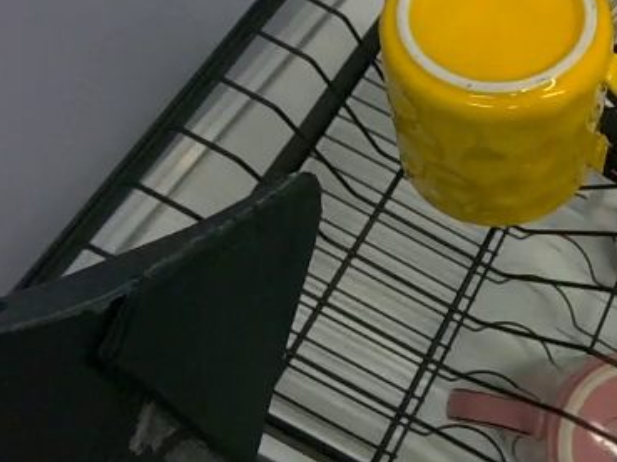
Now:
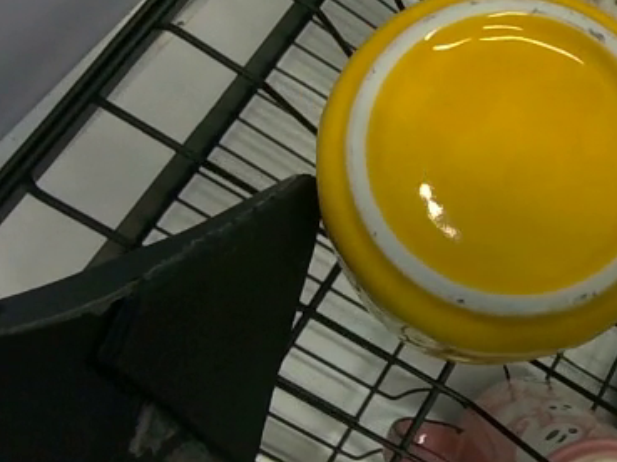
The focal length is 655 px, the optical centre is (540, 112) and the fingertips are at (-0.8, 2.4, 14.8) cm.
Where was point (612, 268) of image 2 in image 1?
[560, 66]
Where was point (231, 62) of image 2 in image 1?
[290, 121]
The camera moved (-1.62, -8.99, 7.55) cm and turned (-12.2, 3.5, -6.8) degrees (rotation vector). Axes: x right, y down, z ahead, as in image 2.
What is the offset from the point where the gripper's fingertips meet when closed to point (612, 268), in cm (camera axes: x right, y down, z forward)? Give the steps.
Match in image 1: (560, 66)
Lens distortion: small
Corrected for the turn = (560, 66) rotated by (12.2, -3.5, 6.8) degrees = (534, -78)
Disparity in y = -78 - 268 = -346 px
Pixels from centre = -78 - 112 = -190 px
Depth = (focal length * move down - pixels from centre * move ahead) / disparity = (655 * (-8.99) - (-190) * 7.55) / (-346) = (-5888.45 - (-1434.5)) / (-346) = -4453.95 / (-346) = 12.9 cm
Right of the camera = (x - centre x) * depth / focal length = (612 - 540) * 12.9 / 655 = 1.4 cm
Down from the camera = (y - centre y) * depth / focal length = (268 - 112) * 12.9 / 655 = 3.1 cm
From the fingertips = (right, down, depth) - fingertips = (1.4, 3.1, 12.9) - (-0.8, 2.4, 14.8) = (2.2, 0.7, -1.9) cm
Would the fingertips close on that exact spot? maybe
